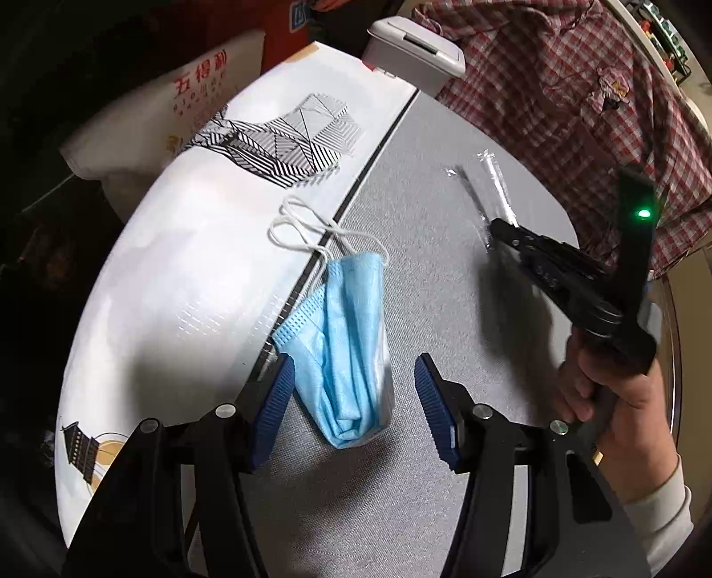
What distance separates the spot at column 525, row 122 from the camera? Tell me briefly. Around 53.4 centimeters.
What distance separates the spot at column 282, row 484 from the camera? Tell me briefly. Around 11.2 centimeters.
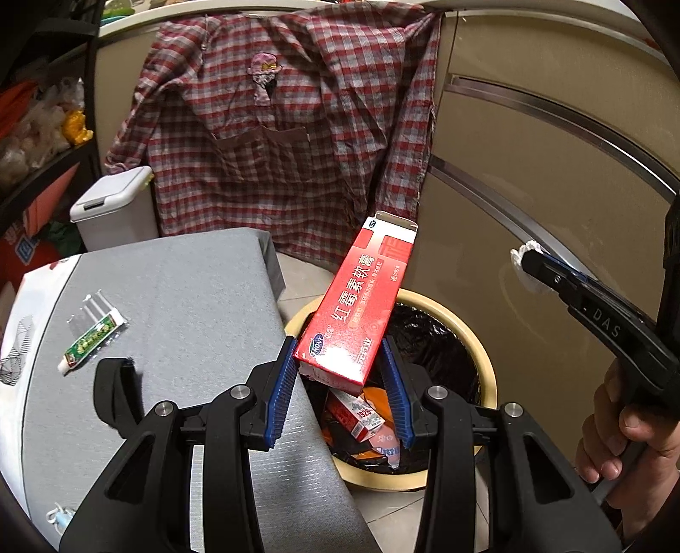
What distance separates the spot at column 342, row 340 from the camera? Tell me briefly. Around 11.2 centimeters.
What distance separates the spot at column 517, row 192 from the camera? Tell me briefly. Around 29.6 centimeters.
